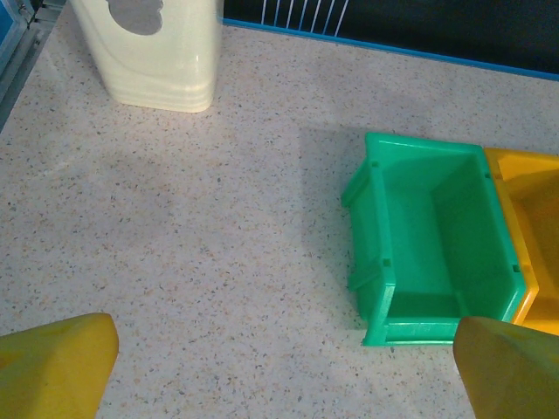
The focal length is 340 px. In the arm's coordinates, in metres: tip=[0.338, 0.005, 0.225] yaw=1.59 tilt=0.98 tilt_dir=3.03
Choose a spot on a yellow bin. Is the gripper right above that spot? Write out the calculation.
Yellow bin: pixel (525, 176)
Going straight down, the gripper lands at: (235, 370)
Gap right in the image ≈ 0.290 m
Gap up in the image ≈ 0.188 m
Image right, in the arm's axes = (cos(yaw), sin(yaw)) = (cos(1.59), sin(1.59)) = (-0.019, 1.000)
Image up, in the arm's axes = (-sin(yaw), cos(yaw)) = (-1.000, -0.019)
Move = gap right * image right + gap up * image up = 0.290 * (-0.019, 1.000) + 0.188 * (-1.000, -0.019) = (-0.194, 0.286) m
New position = tip + move = (0.338, 0.005) + (-0.194, 0.286) = (0.144, 0.291) m
Length of the move = sqrt((-0.194)^2 + 0.286^2) = 0.346 m
Lined up (within 0.02 m)? 0.346 >= 0.02, so no
